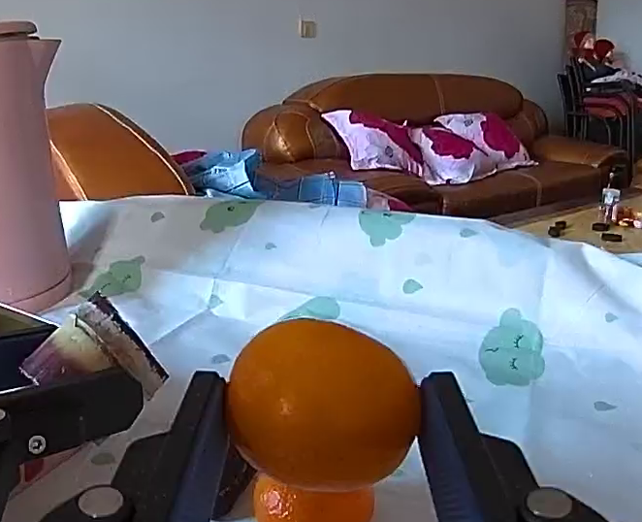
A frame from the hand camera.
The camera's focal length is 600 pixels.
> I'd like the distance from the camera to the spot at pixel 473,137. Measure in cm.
293.4 cm.
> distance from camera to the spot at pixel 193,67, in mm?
2652 mm.
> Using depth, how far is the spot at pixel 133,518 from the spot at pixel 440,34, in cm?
374.7 cm.
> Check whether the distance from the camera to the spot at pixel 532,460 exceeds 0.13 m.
Yes.
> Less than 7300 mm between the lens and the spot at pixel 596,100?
Yes.
